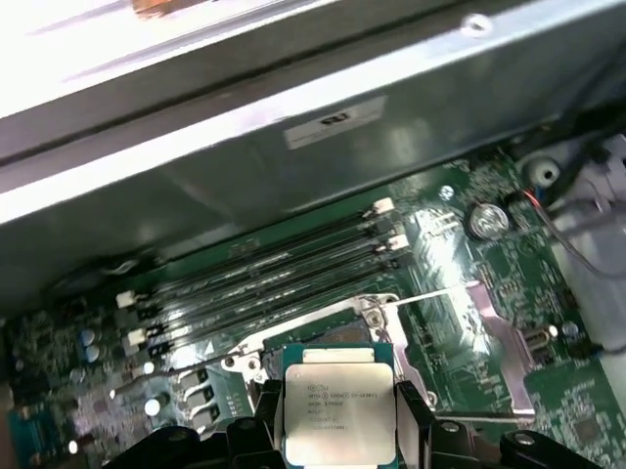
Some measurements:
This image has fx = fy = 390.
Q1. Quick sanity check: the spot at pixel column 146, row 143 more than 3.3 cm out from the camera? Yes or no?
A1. Yes.

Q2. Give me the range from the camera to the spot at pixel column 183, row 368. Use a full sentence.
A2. The spot at pixel column 183, row 368 sits 20.9 cm from the camera.

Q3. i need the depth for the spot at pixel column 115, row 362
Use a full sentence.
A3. The z-distance from the camera to the spot at pixel column 115, row 362 is 21.1 cm.

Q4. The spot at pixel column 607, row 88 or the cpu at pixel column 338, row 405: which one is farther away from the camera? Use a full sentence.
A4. Of the two, the spot at pixel column 607, row 88 and the cpu at pixel column 338, row 405, the farther is the spot at pixel column 607, row 88.

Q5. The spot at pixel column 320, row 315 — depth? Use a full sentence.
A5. The image puts the spot at pixel column 320, row 315 at a depth of 21.2 cm.

